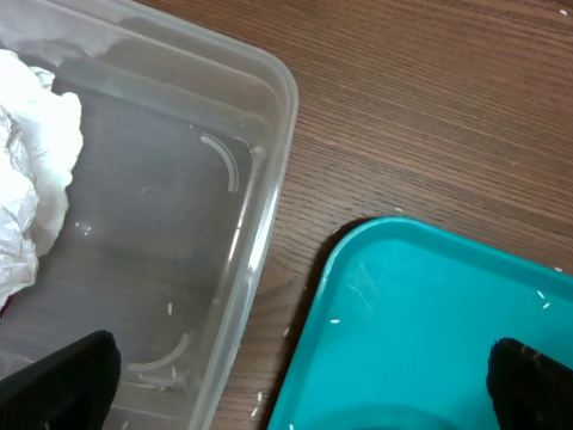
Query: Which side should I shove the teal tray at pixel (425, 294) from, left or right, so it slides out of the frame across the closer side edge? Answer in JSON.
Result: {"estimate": "left"}
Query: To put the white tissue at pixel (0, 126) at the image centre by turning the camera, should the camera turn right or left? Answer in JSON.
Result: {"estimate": "left"}
